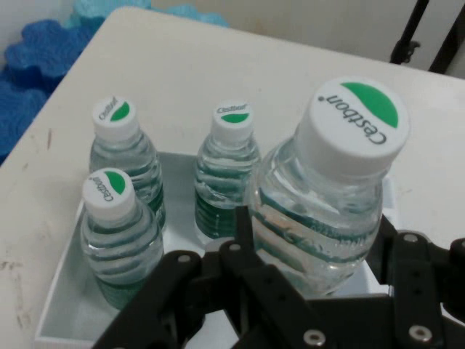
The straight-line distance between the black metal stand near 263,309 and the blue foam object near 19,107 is 59.2 cm.
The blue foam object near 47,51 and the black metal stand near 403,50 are 58.9 cm apart.
